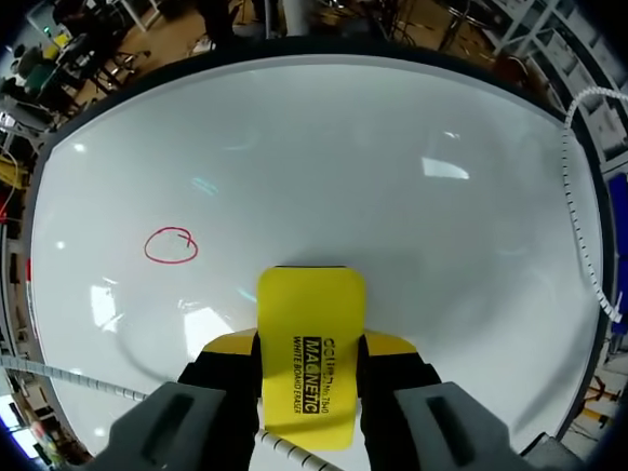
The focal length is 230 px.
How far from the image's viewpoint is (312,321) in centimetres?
8.9

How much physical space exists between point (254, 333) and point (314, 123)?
0.129m

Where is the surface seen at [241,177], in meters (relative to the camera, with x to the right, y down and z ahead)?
(-0.045, -0.036, 0.135)

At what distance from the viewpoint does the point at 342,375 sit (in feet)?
0.283

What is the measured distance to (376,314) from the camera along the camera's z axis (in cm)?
12.2

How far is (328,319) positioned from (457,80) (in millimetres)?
224

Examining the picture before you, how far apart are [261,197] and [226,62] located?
14.4 cm

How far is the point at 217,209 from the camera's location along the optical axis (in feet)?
0.437

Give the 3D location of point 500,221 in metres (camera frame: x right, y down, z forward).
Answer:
(0.137, -0.010, 0.125)

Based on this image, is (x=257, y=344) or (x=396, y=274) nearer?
(x=257, y=344)

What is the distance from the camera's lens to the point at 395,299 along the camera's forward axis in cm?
12.2

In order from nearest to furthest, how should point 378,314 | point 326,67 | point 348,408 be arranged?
point 348,408
point 378,314
point 326,67

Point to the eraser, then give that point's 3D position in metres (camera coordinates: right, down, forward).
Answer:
(310,305), at (-0.001, 0.029, 0.090)

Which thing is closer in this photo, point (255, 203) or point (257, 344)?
point (257, 344)

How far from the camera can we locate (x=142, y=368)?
0.391 feet

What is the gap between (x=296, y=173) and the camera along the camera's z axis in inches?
5.28

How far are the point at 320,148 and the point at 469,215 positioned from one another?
0.357 feet

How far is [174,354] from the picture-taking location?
0.397 ft
